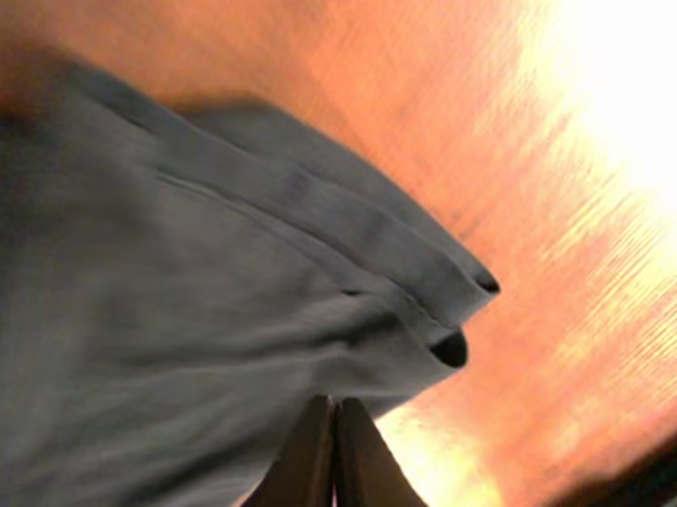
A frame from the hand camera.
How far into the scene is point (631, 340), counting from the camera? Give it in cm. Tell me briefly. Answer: The camera is separated from point (631, 340) by 20.3 cm.
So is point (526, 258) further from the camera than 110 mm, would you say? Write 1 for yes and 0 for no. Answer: 1
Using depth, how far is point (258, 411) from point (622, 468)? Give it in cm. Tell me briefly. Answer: Straight-line distance, point (258, 411) to point (622, 468): 19.7 cm.
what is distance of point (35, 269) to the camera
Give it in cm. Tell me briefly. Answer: Point (35, 269) lies at roughly 19.3 cm from the camera.
